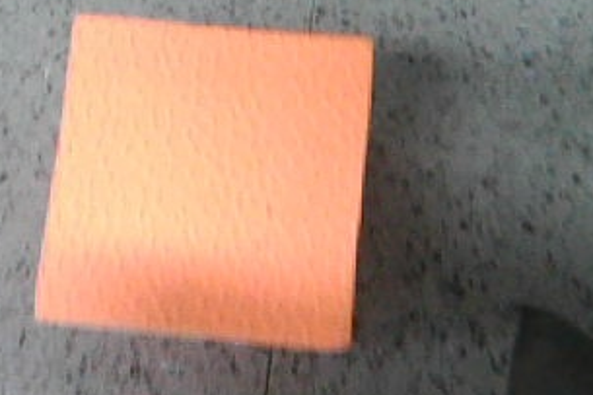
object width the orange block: 60 millimeters
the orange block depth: 187 millimeters
